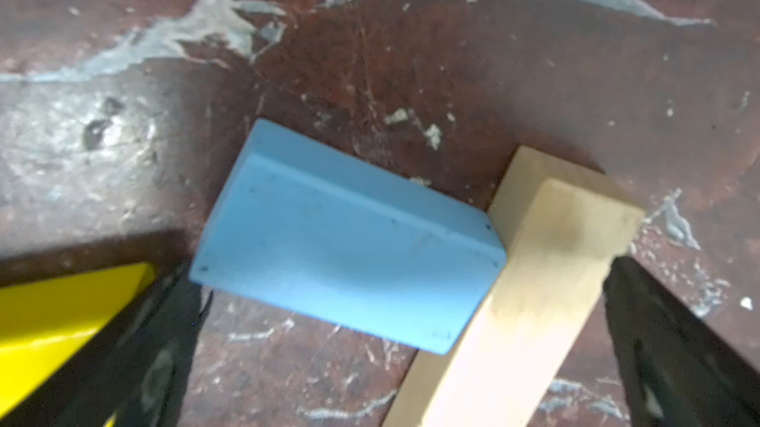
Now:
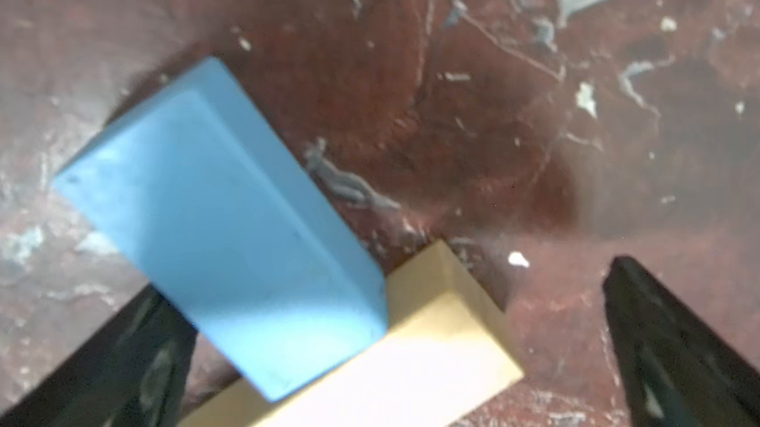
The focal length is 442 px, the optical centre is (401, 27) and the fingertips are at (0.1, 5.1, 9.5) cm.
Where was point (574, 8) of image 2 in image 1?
out of view
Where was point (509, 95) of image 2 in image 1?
out of view
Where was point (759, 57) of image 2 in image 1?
out of view
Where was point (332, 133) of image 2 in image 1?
[687, 186]
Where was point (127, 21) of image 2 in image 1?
[612, 79]
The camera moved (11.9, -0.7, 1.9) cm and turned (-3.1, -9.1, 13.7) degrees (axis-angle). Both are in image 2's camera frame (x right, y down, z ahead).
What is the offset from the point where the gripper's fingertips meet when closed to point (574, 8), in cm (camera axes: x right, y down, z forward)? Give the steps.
Match in image 1: out of view, so can't triangulate
Estimated depth ≈ 8.9 cm
Right of the camera = (x - centre x) × depth / focal length = (574 - 401) × 8.9 / 442 = 3.5 cm
Down from the camera = (y - centre y) × depth / focal length = (8 - 27) × 8.9 / 442 = -0.4 cm
From the fingertips = (right, down, depth) - fingertips = (3.5, -0.4, 8.9) - (0.1, 5.1, 9.5) = (3.4, -5.5, -0.6) cm
Between the fingers? no
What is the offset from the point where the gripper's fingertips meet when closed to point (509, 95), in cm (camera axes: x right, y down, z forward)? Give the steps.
Match in image 1: out of view, so can't triangulate
Estimated depth ≈ 9.3 cm
Right of the camera = (x - centre x) × depth / focal length = (509 - 401) × 9.3 / 442 = 2.3 cm
Down from the camera = (y - centre y) × depth / focal length = (95 - 27) × 9.3 / 442 = 1.4 cm
From the fingertips = (right, down, depth) - fingertips = (2.3, 1.4, 9.3) - (0.1, 5.1, 9.5) = (2.2, -3.7, -0.2) cm
Between the fingers? no
